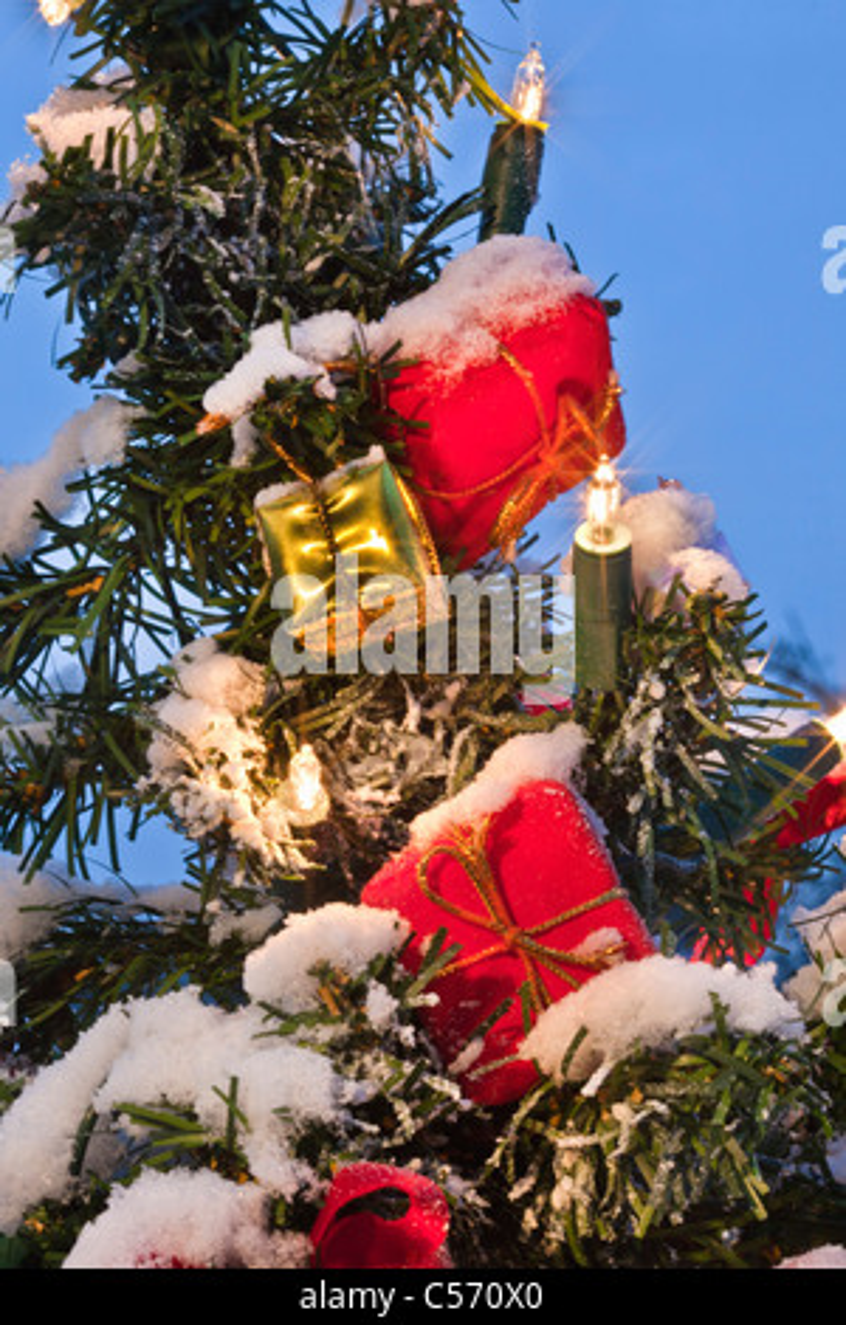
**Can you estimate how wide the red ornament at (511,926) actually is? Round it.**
roughly 5 cm

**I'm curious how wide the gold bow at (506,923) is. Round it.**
Around 4 cm, I'd say.

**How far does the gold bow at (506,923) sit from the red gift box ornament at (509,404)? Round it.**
approx 10 cm

